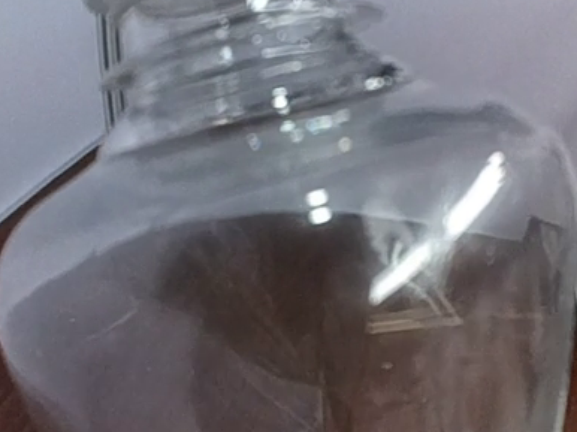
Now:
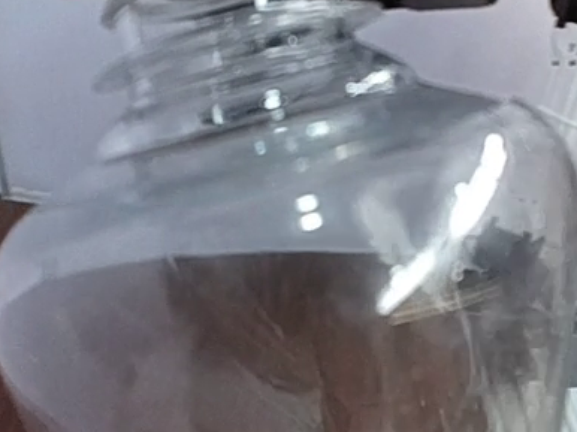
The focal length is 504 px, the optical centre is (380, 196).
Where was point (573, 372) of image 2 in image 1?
out of view
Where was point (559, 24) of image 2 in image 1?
out of view
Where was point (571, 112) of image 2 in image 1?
out of view
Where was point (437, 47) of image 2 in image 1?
out of view
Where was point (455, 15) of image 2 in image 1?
out of view
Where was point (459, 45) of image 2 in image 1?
out of view
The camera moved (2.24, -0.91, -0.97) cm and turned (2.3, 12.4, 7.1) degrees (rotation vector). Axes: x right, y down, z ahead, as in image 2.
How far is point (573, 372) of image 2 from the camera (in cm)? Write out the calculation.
In image 1: out of view, so can't triangulate
Depth by eye ≈ 49.8 cm
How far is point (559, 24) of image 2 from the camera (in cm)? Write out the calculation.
In image 1: out of view, so can't triangulate
Depth by eye ≈ 42.6 cm
